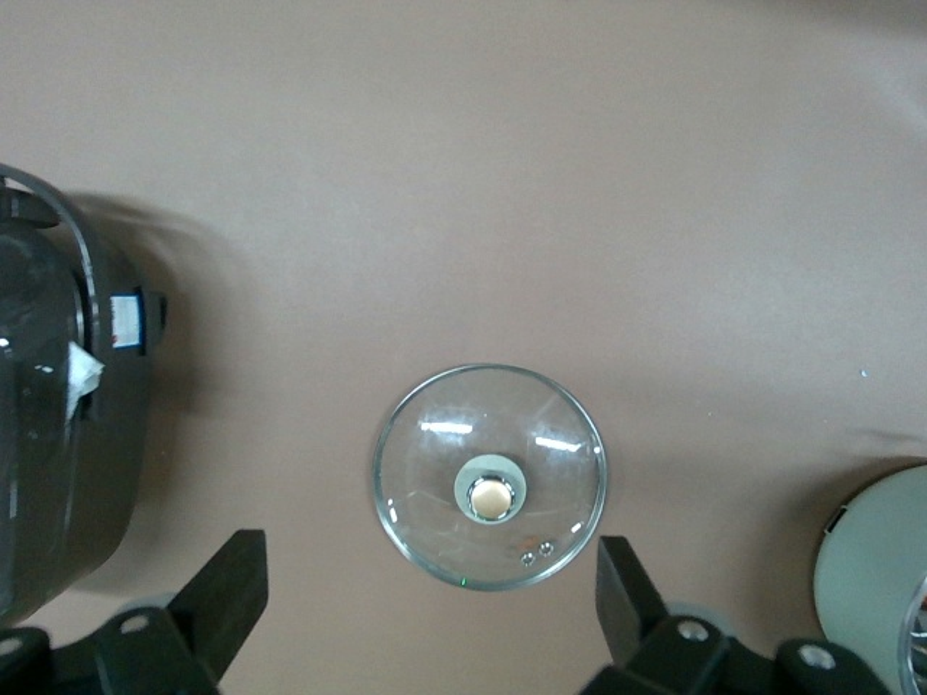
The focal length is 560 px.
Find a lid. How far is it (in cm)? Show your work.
Position in the image: (490, 456)
Endpoints: (374, 477), (606, 477)
Span in pixels = 606 - 374 = 232 px
Physical span ≈ 24.0 cm
Distance = focal length × physical span / span in pixels = 560 × 24.0 / 232 = 57.9 cm
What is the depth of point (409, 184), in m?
0.559
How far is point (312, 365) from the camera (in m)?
0.576
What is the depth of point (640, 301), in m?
0.565
